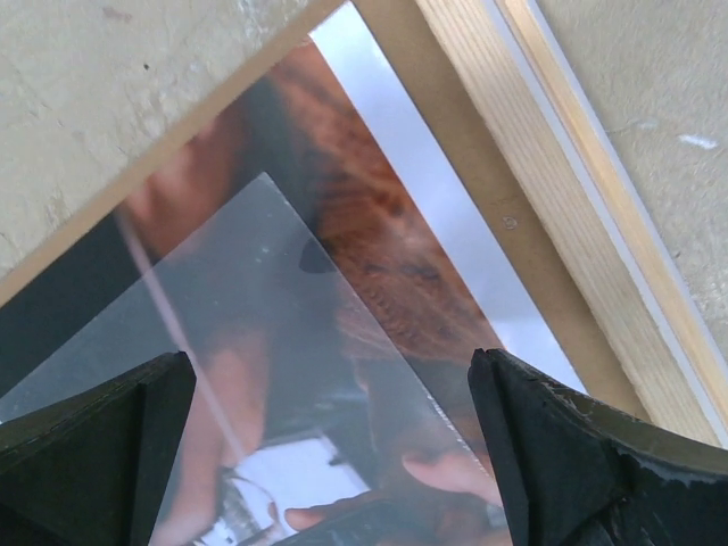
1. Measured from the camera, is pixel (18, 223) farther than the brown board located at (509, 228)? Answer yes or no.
yes
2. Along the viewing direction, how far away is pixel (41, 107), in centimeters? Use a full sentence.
From the lens, pixel (41, 107) is about 19.5 centimeters away.
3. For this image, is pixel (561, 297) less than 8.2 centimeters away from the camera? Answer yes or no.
no
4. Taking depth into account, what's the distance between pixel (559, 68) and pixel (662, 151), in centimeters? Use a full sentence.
Pixel (662, 151) lies at a distance from pixel (559, 68) of about 3.8 centimeters.
